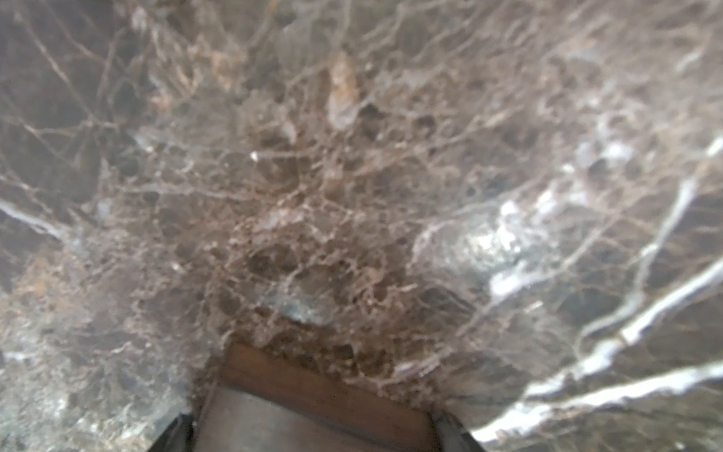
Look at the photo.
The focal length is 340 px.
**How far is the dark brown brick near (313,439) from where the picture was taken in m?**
0.079 m

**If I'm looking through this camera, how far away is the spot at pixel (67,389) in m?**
0.083 m

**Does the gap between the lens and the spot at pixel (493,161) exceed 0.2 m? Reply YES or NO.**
NO

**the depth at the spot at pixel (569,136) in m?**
0.076 m

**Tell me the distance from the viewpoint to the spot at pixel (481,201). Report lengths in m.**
0.079 m

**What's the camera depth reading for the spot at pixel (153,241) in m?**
0.073 m

